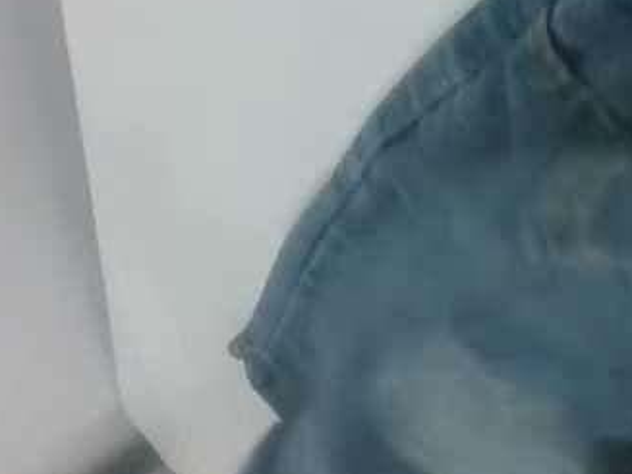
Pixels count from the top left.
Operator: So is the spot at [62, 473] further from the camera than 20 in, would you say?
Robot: yes
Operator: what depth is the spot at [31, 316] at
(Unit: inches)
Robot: Roughly 32.3 in from the viewpoint.
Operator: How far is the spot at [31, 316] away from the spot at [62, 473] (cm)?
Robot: Around 23.7 cm.
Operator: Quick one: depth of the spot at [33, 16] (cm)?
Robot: The camera is 62.6 cm from the spot at [33, 16].
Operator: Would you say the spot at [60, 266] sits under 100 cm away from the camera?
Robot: yes
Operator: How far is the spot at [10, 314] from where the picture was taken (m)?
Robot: I'd say 0.801 m.
